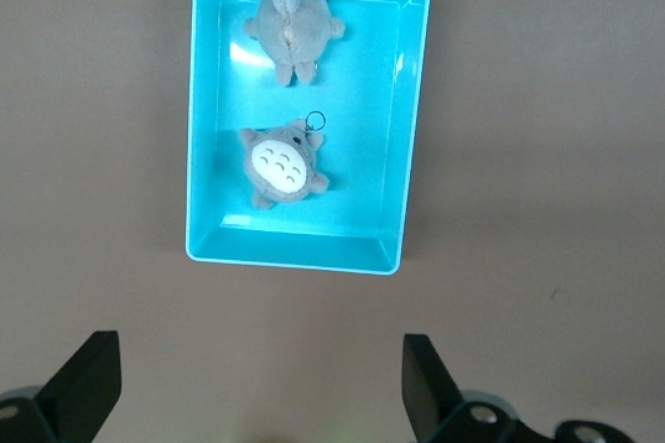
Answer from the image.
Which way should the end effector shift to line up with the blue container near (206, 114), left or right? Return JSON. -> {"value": "left"}
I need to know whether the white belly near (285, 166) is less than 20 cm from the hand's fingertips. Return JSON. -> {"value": false}
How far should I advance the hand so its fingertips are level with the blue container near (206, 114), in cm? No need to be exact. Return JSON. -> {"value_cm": 41}
